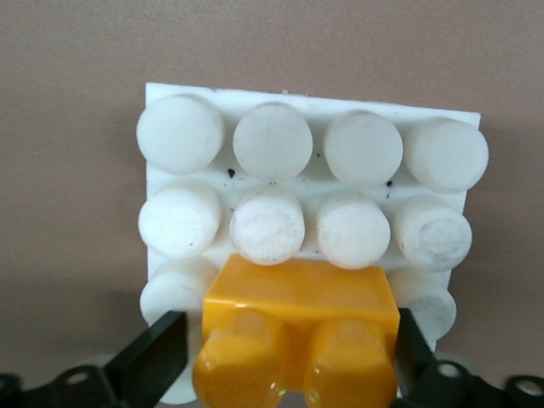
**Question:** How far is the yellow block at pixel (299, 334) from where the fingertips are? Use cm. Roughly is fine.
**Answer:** 4 cm

